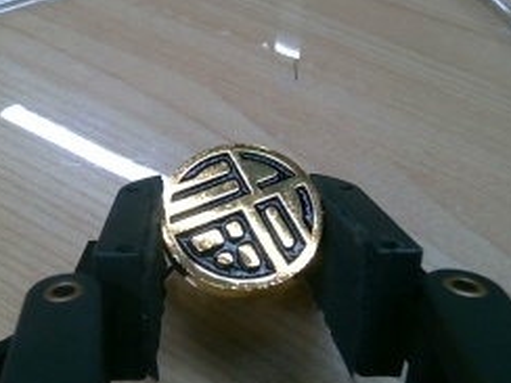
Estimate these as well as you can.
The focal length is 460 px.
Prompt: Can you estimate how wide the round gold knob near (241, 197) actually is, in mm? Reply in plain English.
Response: The round gold knob near (241, 197) has a width of 29 mm.

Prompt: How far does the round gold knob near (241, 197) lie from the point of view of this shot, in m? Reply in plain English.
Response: Seen from the camera, the round gold knob near (241, 197) lies at a depth of 0.09 m.

